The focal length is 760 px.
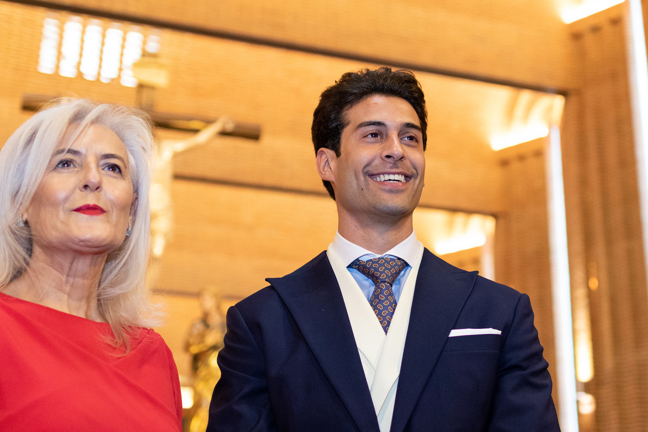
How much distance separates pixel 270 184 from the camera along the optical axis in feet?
39.2

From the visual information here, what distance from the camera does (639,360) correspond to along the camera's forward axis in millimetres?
9594

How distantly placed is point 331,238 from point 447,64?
22.3ft

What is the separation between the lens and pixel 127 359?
218 cm

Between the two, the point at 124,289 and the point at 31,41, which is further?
the point at 31,41

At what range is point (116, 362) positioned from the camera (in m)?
2.13

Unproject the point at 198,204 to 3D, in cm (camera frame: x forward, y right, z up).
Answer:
(1473, -243, 23)

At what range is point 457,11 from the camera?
9.45 meters

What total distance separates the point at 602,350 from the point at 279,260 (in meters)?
7.12

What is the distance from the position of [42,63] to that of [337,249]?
9.61 m

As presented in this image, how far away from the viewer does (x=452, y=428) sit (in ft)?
6.63

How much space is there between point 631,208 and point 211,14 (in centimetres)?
594

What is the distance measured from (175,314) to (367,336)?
1593cm

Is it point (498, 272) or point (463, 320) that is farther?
point (498, 272)

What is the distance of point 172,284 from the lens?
1487cm

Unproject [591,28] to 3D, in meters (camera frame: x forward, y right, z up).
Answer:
(10.33, 3.65, 2.55)

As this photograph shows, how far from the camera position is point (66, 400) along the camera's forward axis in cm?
190

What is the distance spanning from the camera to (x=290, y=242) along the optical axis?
603 inches

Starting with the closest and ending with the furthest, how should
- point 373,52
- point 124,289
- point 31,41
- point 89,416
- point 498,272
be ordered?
point 89,416 → point 124,289 → point 373,52 → point 31,41 → point 498,272

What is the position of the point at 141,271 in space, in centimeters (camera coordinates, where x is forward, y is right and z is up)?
(239, -58, -17)

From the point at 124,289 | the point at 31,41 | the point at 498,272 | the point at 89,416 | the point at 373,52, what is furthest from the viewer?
the point at 498,272

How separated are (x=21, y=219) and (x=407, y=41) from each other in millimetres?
7547

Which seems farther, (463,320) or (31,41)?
(31,41)
